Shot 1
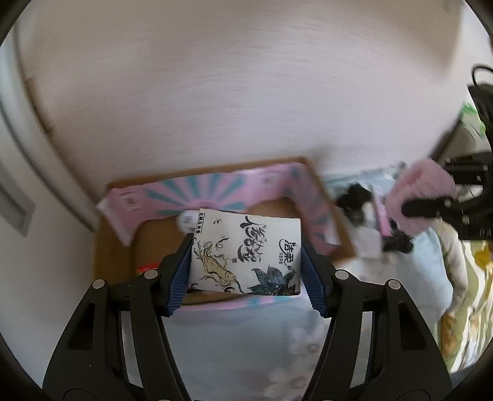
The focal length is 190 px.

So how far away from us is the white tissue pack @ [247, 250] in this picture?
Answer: 4.0 in
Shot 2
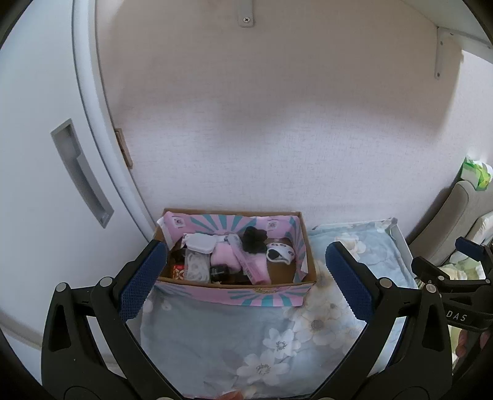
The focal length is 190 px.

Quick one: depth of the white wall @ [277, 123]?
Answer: 11.9 in
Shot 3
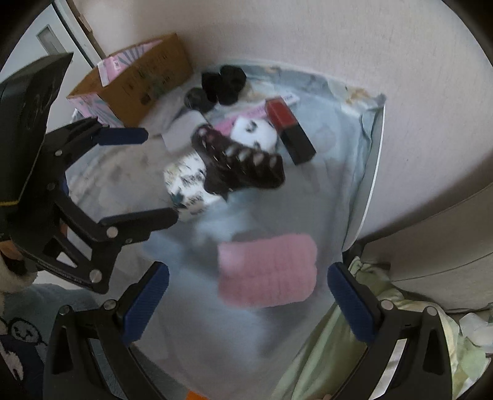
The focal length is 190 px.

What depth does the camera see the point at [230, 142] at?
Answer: 6.0 in
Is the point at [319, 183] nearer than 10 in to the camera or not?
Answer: yes
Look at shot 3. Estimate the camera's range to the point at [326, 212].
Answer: 7.0 in
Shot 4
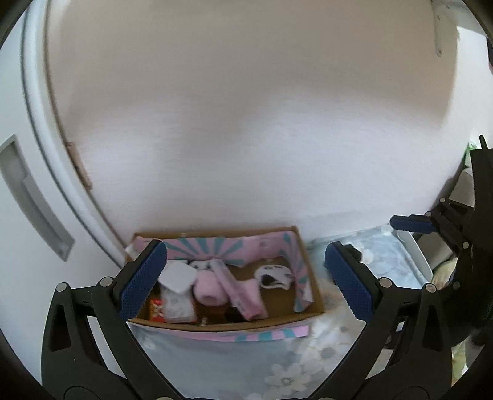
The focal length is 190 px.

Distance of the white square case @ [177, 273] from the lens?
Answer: 12.5 in
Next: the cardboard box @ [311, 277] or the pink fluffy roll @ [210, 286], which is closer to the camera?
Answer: the cardboard box
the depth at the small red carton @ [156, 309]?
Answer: 10.8 in
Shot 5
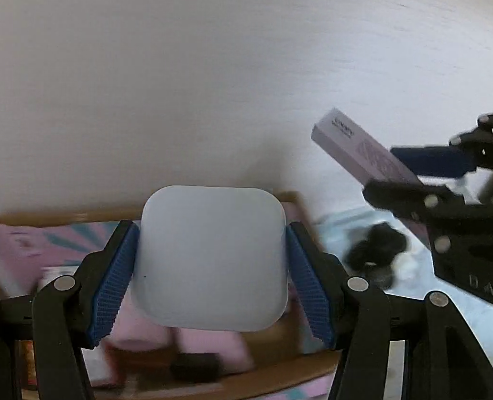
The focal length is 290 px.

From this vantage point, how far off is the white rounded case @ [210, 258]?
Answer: 4.4 in
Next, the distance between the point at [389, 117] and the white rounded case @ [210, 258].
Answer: 13.6 in
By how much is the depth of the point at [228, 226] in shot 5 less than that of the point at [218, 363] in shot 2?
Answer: 6.1 in
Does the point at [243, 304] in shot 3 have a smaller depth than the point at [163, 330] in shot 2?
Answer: yes
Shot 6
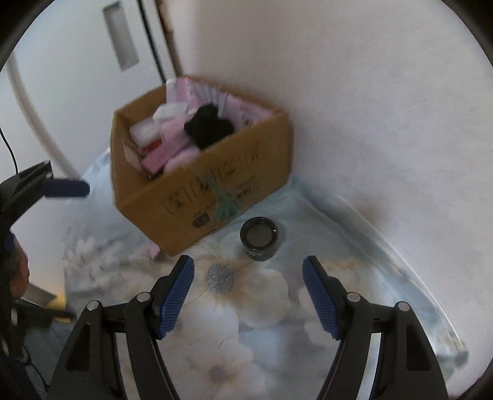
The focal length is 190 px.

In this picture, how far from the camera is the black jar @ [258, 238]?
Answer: 7.0 in
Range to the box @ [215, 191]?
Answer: 6.3 in
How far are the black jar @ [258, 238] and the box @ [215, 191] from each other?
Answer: 2.4 in
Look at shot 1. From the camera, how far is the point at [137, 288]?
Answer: 2.6 in
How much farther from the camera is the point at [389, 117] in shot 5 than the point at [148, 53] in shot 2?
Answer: 5.7 in
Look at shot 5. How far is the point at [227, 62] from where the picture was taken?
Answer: 10.0 in
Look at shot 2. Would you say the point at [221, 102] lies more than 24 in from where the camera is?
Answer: no
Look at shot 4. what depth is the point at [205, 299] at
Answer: 11.6 in
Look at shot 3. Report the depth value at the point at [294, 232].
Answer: 6.8 in
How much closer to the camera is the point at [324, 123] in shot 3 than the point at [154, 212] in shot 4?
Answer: 4.2 in
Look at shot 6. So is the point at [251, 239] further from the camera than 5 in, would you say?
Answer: yes
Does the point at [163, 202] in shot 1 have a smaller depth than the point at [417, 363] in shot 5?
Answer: no
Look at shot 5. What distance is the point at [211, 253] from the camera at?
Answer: 4.5 in
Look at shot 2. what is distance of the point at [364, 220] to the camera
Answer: 17.8 in
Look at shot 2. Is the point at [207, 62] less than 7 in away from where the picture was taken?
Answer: no
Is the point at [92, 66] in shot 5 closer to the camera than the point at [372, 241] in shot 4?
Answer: yes
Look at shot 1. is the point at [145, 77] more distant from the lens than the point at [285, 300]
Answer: no
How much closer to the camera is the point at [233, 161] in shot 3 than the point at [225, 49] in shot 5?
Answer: 3.9 in
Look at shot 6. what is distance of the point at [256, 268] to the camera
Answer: 7.3 in
